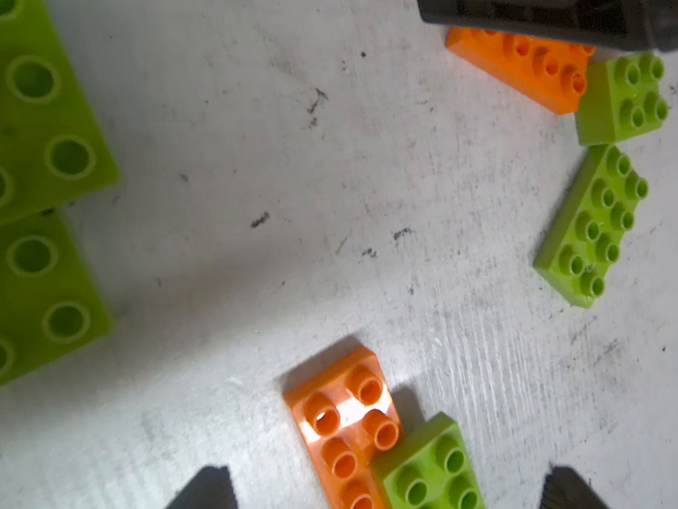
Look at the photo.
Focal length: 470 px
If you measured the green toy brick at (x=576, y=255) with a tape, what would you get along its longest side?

6.5 cm

